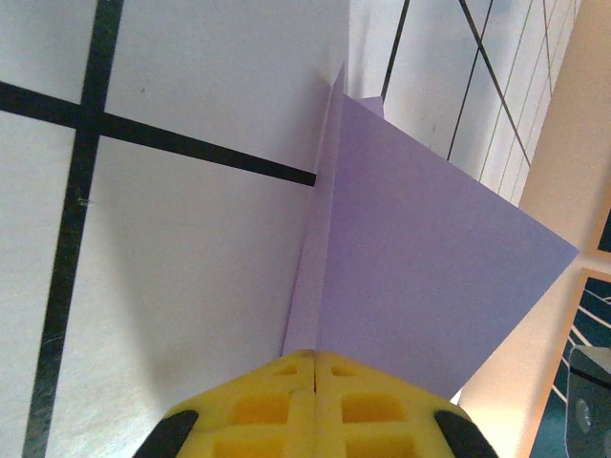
Quick one: depth of the surface at column 332, row 58 (centimetres)? Just the number.
11.1

Where along the depth axis is the surface at column 228, row 177, counting from the camera (centimetres)? Just the number.
9.1

Does the gap between the lens and the surface at column 318, row 253 exceed 5 cm? Answer yes or no.
Yes

How distant is the surface at column 332, row 58 from the surface at column 318, row 253 (centimetres)? Just the number.
5.8

Are the camera and the surface at column 132, row 340 separated by more than 4 cm? Answer yes or no.
Yes

What's the camera depth reading for the surface at column 534, row 402 (centimetres)? Just the number.
58.3

